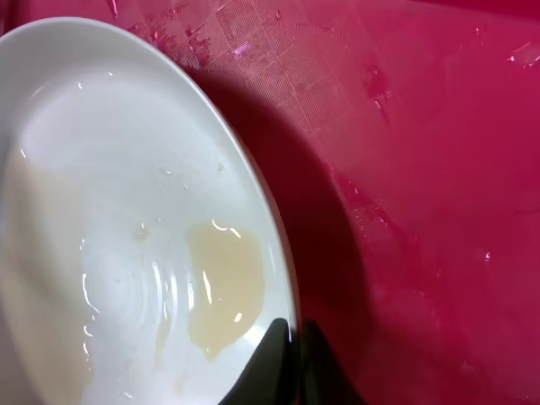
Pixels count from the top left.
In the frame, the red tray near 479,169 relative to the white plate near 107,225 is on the right.
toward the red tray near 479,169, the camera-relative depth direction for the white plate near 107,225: closer
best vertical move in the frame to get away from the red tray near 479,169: down
